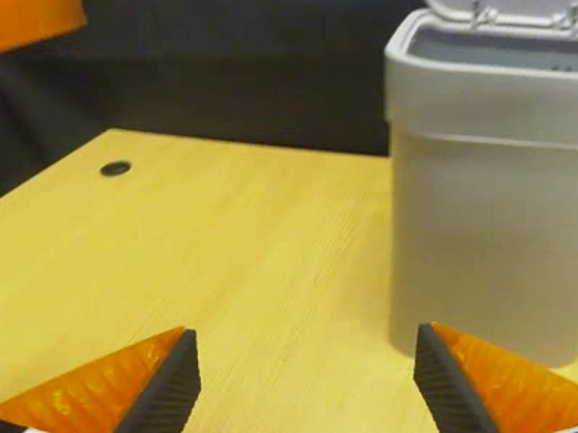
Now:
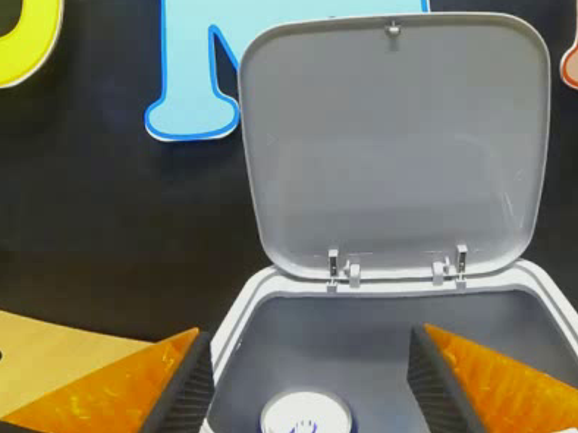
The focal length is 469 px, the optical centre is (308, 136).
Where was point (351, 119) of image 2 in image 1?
out of view
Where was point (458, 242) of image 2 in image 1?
[571, 0]
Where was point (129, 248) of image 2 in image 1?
[272, 53]
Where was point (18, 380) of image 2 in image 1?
[145, 189]
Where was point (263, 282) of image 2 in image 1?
[418, 18]
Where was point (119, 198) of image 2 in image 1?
[268, 6]
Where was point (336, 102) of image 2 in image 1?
out of view
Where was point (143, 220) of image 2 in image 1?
[288, 25]
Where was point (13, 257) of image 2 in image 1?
[151, 74]
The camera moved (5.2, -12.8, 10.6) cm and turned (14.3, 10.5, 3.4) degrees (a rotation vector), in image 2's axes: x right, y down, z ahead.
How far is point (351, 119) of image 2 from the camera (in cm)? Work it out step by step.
In image 1: out of view, so can't triangulate
Depth ≈ 27.8 cm
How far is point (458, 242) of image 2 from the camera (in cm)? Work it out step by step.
In image 1: (571, 0)
Lens distortion: too large to triangulate
Depth ≈ 29.9 cm
